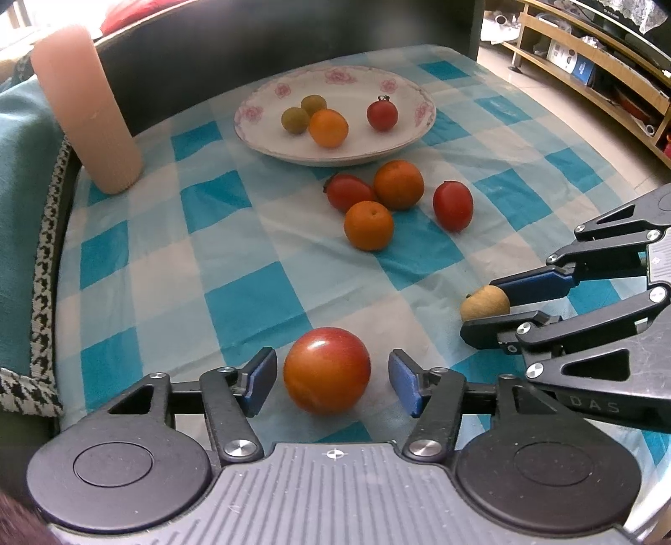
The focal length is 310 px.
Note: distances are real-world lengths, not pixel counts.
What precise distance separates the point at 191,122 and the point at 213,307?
0.852 feet

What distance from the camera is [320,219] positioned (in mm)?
222

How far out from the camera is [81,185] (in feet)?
0.898

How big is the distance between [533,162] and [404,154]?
134 mm

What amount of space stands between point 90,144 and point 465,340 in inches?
13.24

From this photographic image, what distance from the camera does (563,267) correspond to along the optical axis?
131 millimetres

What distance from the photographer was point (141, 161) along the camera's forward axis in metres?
0.267

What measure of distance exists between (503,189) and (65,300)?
38.6cm

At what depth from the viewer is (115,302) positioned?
0.636ft

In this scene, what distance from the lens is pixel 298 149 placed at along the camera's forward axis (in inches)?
10.00

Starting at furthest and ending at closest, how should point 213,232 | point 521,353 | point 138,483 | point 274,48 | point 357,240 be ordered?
point 274,48, point 213,232, point 357,240, point 521,353, point 138,483

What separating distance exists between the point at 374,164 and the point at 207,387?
0.702ft

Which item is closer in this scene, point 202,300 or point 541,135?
point 202,300

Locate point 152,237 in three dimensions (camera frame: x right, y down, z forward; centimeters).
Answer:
(-14.8, -3.7, 22.4)

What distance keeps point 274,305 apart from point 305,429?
77 mm

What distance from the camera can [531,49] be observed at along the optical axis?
874mm

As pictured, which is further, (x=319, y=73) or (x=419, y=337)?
(x=319, y=73)

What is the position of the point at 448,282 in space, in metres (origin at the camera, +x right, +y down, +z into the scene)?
(0.073, 0.000, 0.191)

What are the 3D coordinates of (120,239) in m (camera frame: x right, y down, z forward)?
(-0.185, -0.038, 0.225)

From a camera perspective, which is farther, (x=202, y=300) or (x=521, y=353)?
(x=202, y=300)

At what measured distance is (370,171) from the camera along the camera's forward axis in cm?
24.1

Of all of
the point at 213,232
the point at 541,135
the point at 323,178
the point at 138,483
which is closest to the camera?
the point at 138,483

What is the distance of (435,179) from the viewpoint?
0.238m
